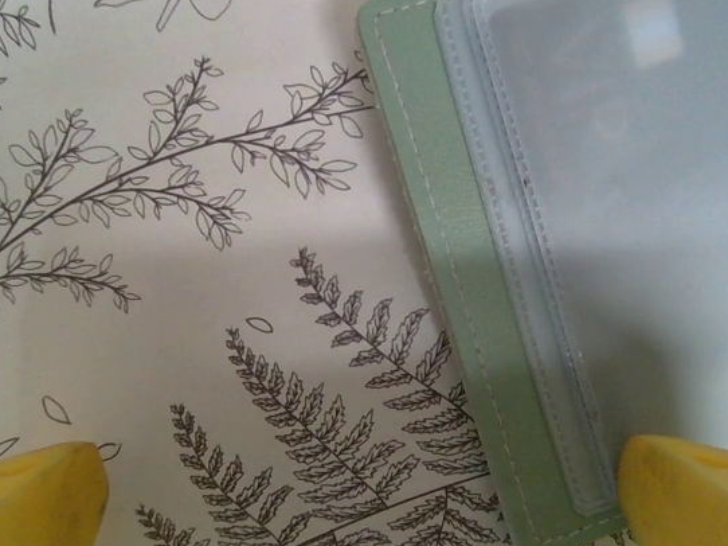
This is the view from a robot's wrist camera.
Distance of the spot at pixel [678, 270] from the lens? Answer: ~0.091 metres
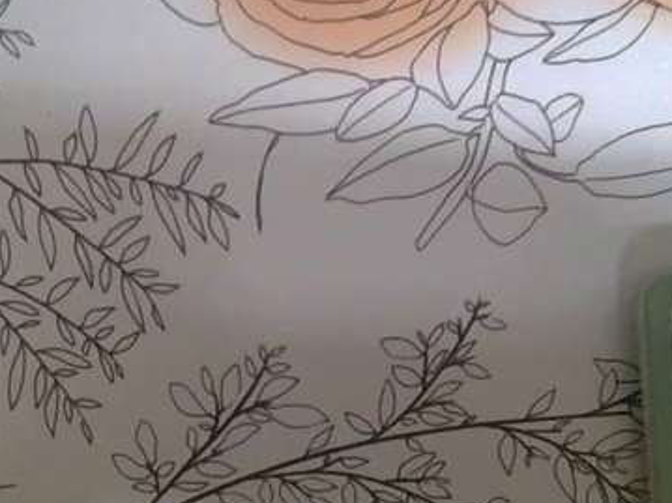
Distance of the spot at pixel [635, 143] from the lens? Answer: ~0.092 metres
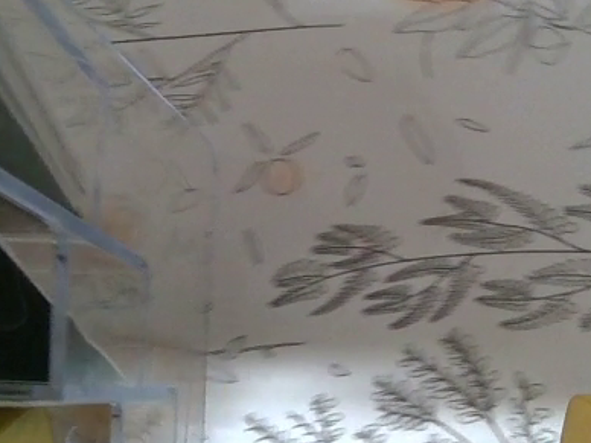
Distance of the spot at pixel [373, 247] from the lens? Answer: ~0.144 metres
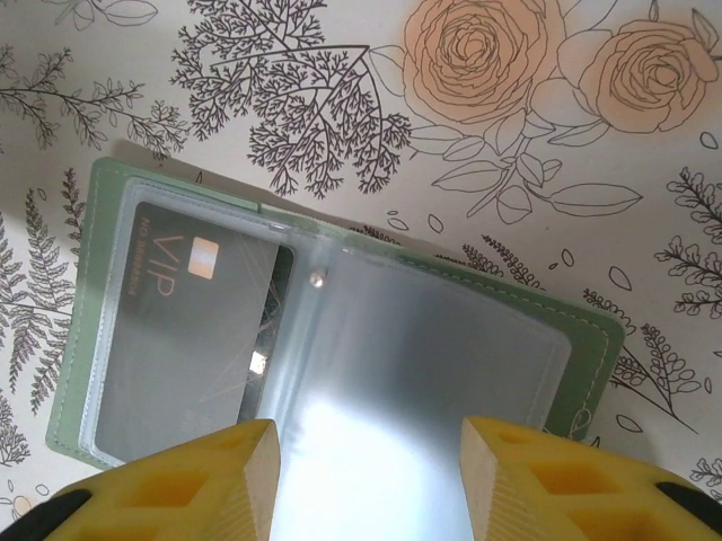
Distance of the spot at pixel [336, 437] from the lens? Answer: ~0.131 metres
